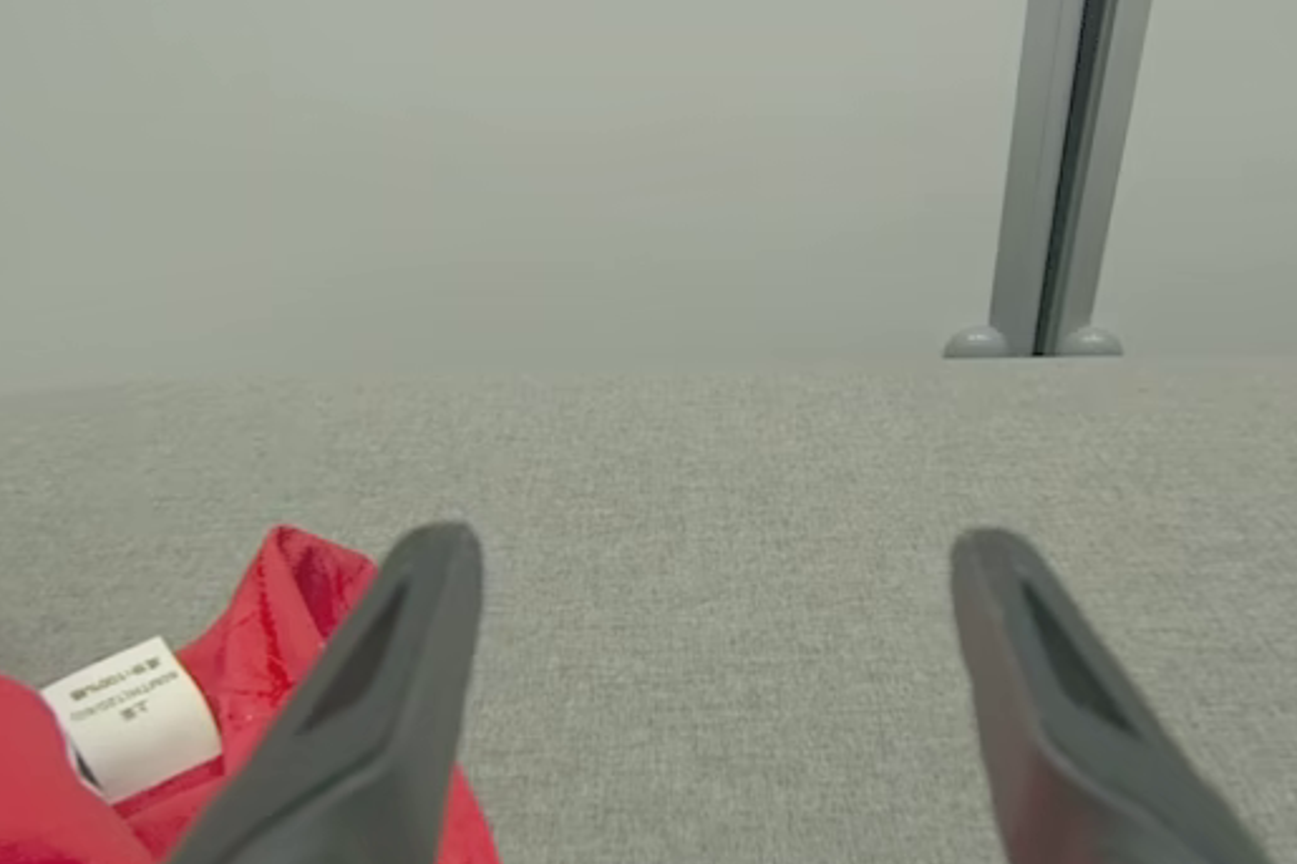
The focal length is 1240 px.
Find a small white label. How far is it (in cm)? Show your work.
Pixel: (134, 706)
Edge pixels: (106, 657), (163, 778)
Size in pixels = √((163 − 106)² + (778 − 657)²) = 134 px
Actual size ≈ 2.9 cm
Depth = focal length × actual size / size in pixels = 1240 × 2.9 / 134 = 26.8 cm
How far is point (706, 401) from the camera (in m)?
0.423
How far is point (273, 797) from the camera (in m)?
0.076
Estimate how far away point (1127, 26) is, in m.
0.661
